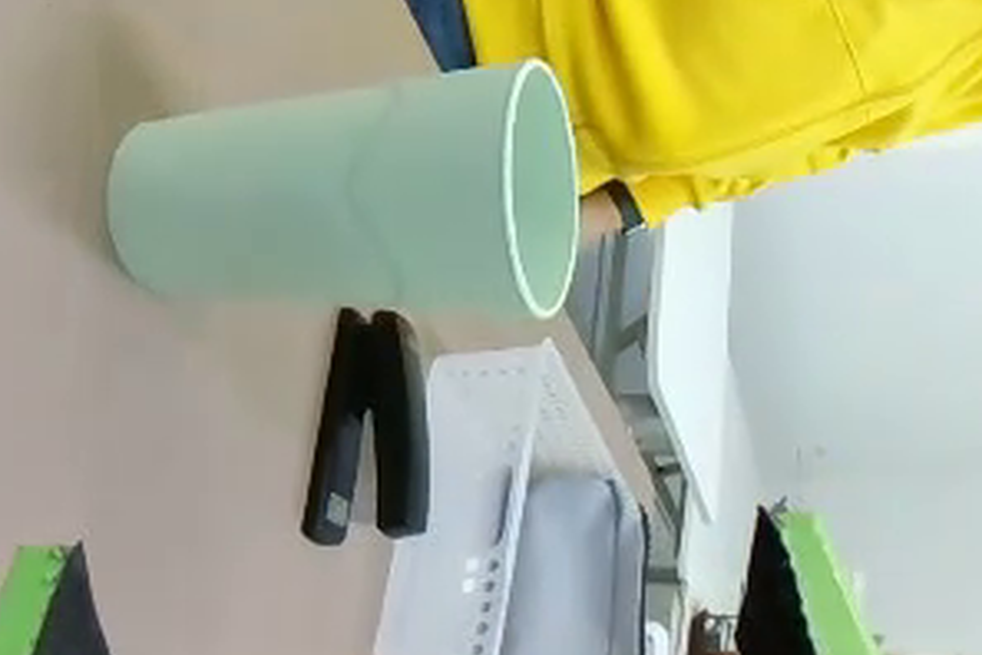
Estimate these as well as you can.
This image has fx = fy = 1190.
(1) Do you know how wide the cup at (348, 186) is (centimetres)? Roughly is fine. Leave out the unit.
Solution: 7
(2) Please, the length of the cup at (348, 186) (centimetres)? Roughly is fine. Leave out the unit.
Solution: 18
